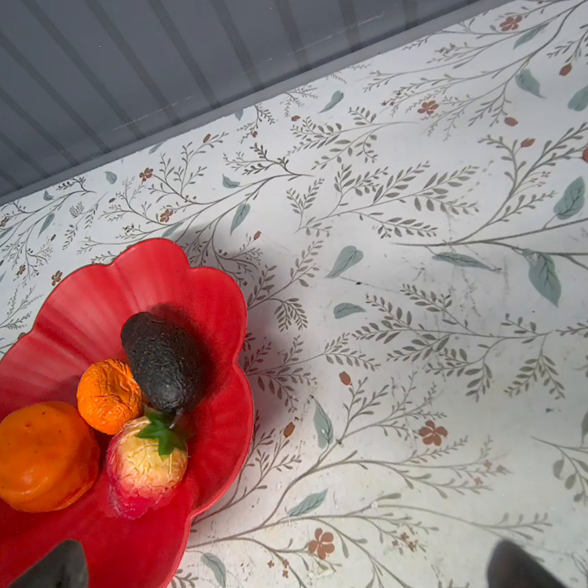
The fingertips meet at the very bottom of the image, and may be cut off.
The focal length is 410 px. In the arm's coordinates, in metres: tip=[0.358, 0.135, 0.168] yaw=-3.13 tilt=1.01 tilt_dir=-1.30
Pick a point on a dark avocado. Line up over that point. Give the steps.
Dark avocado: pixel (167, 356)
Spot straight below the gripper: (394, 560)
Error right in the picture ~ -0.131 m
Error up in the picture ~ 0.119 m
Picture right, in the arm's axes = (cos(yaw), sin(yaw)) = (cos(-3.13), sin(-3.13)) = (-1.000, -0.012)
Picture up, in the arm's axes = (-sin(yaw), cos(yaw)) = (0.012, -1.000)
Move = error right * picture right + error up * picture up = -0.131 * (-1.000, -0.012) + 0.119 * (0.012, -1.000) = (0.132, -0.117) m
New position = tip + move = (0.358, 0.135) + (0.132, -0.117) = (0.490, 0.018) m
Distance to move = sqrt(0.132**2 + (-0.117)**2) = 0.176 m
Lined up already (within 0.02 m)? 0.176 >= 0.02, so no
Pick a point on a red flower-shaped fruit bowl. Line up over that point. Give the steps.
Red flower-shaped fruit bowl: pixel (135, 551)
Spot straight below the gripper: (394, 560)
Error right in the picture ~ -0.164 m
Error up in the picture ~ 0.008 m
Picture right, in the arm's axes = (cos(yaw), sin(yaw)) = (cos(-3.13), sin(-3.13)) = (-1.000, -0.012)
Picture up, in the arm's axes = (-sin(yaw), cos(yaw)) = (0.012, -1.000)
Move = error right * picture right + error up * picture up = -0.164 * (-1.000, -0.012) + 0.008 * (0.012, -1.000) = (0.164, -0.006) m
New position = tip + move = (0.358, 0.135) + (0.164, -0.006) = (0.522, 0.129) m
Distance to move = sqrt(0.164**2 + (-0.006)**2) = 0.164 m
Lined up already (within 0.02 m)? 0.164 >= 0.02, so no
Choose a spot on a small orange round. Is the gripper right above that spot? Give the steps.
Small orange round: pixel (42, 451)
Spot straight below the gripper: (394, 560)
Error right in the picture ~ -0.220 m
Error up in the picture ~ 0.066 m
Picture right, in the arm's axes = (cos(yaw), sin(yaw)) = (cos(-3.13), sin(-3.13)) = (-1.000, -0.012)
Picture up, in the arm's axes = (-sin(yaw), cos(yaw)) = (0.012, -1.000)
Move = error right * picture right + error up * picture up = -0.220 * (-1.000, -0.012) + 0.066 * (0.012, -1.000) = (0.221, -0.063) m
New position = tip + move = (0.358, 0.135) + (0.221, -0.063) = (0.579, 0.072) m
Distance to move = sqrt(0.221**2 + (-0.063)**2) = 0.230 m
Lined up (within 0.02 m)? 0.230 >= 0.02, so no
